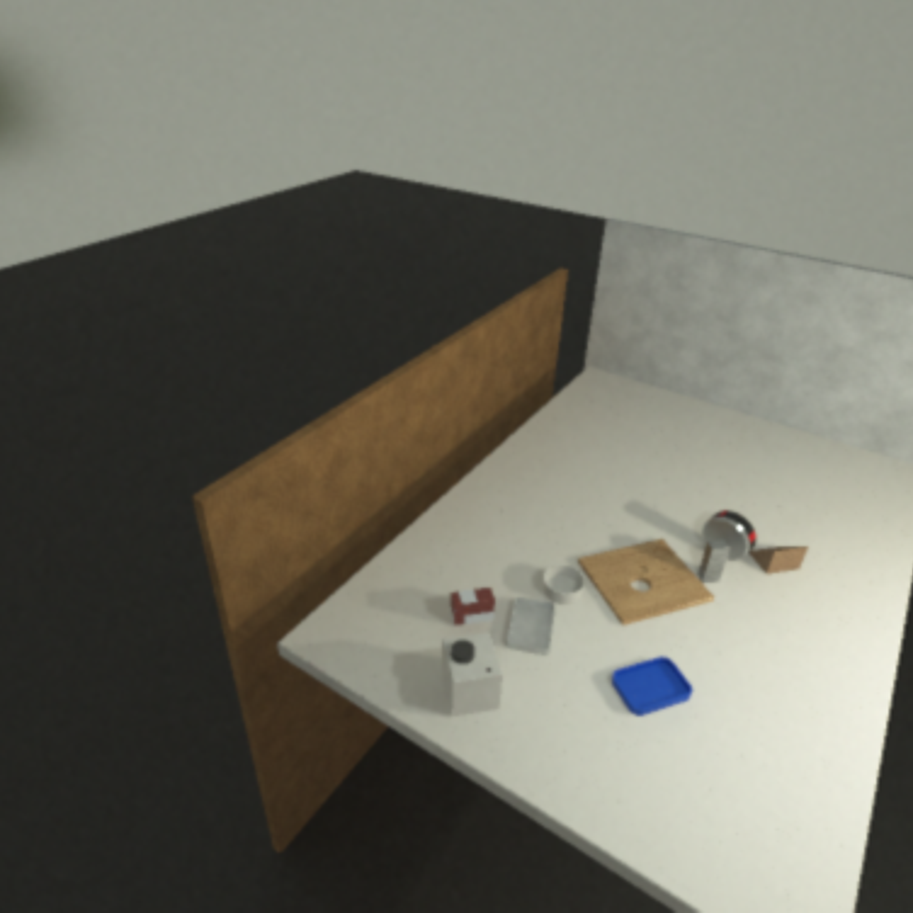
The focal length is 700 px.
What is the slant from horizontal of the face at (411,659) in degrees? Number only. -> 0
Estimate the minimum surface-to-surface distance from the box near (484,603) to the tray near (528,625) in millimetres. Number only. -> 28
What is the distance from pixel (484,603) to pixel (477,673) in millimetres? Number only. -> 161
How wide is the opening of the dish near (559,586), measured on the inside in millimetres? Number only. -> 64
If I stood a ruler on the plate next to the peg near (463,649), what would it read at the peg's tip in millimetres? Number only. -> 12
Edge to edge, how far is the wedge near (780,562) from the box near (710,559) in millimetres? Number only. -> 89
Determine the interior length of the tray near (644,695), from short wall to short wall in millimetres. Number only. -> 93
